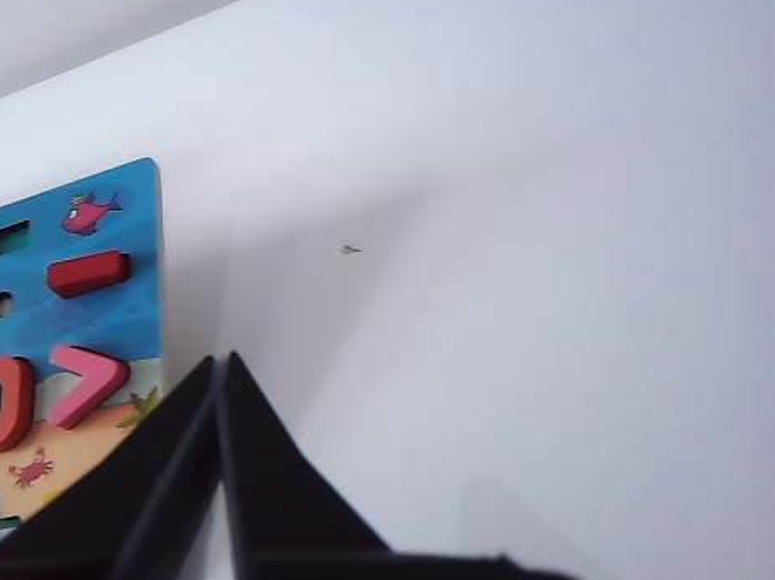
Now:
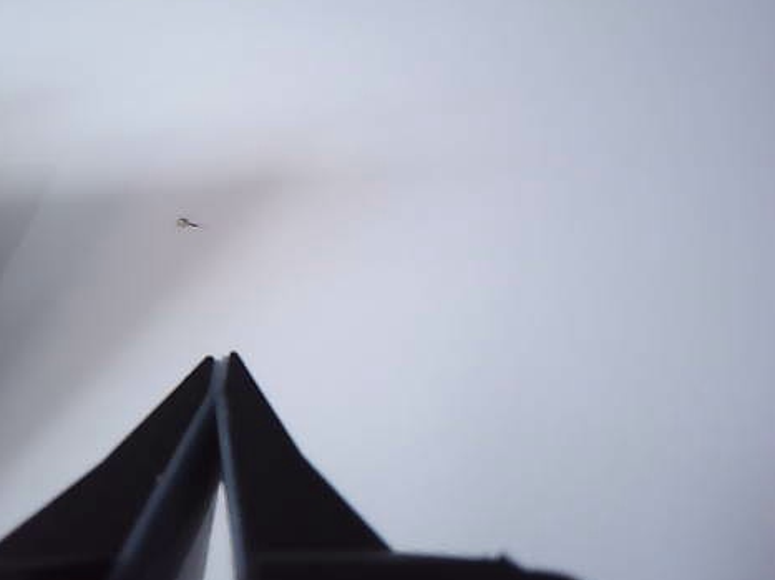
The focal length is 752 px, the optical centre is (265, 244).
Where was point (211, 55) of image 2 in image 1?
[336, 75]
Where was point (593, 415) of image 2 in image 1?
[739, 368]
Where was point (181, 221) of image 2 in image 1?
[345, 248]
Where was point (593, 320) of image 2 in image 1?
[731, 278]
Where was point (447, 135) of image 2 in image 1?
[569, 112]
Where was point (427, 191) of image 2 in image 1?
[559, 176]
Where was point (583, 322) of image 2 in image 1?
[722, 281]
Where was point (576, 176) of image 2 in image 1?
[701, 131]
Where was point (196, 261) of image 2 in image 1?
[368, 283]
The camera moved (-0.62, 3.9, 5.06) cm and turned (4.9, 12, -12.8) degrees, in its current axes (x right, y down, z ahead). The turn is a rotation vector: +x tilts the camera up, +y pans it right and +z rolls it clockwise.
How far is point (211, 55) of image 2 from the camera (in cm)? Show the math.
Same point in image 1: (336, 75)
Lens distortion: small
Without the rotation = (336, 75) rotated by (-4.9, -12, 12.8) degrees = (207, 144)
Parallax in y = 144 - 55 = 89 px
Pixels from centre = 144 - 244 = -100 px
Depth = (focal length * move down - pixels from centre * move ahead) / parallax = (752 * 3.9 - (-100) * 5.06) / 89 = (2932.8 - (-506)) / 89 = 3438.8 / 89 = 38.6 cm
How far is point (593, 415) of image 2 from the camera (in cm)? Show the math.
Same point in image 1: (739, 368)
Lens distortion: small
Without the rotation = (739, 368) rotated by (-4.9, -12, 12.8) degrees = (509, 498)
Parallax in x = 509 - 593 = -84 px
Pixels from centre = 509 - 265 = 244 px
Depth = (focal length * move right - pixels from centre * move ahead) / parallax = (752 * (-0.62) - 244 * 5.06) / (-84) = (-466.24 - 1234.64) / (-84) = -1700.88 / (-84) = 20.2 cm
